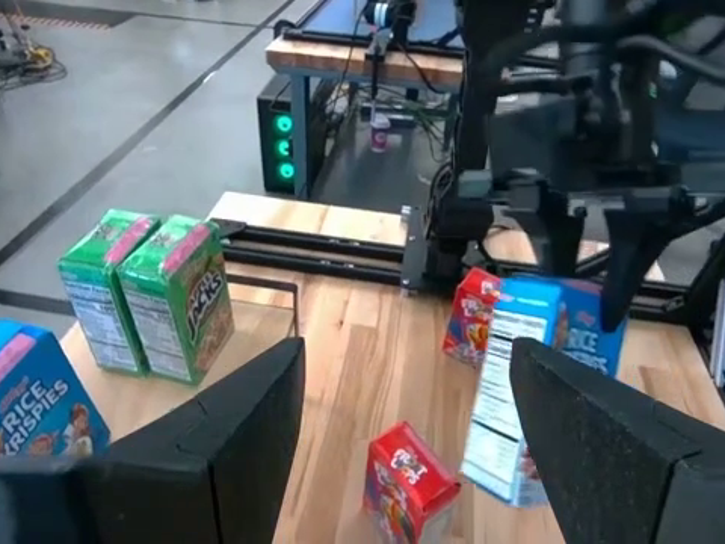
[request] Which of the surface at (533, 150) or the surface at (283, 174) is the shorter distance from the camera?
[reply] the surface at (533, 150)
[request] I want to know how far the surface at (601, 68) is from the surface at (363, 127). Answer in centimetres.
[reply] 272.5 cm
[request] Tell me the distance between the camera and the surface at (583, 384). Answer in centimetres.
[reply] 8.1 cm
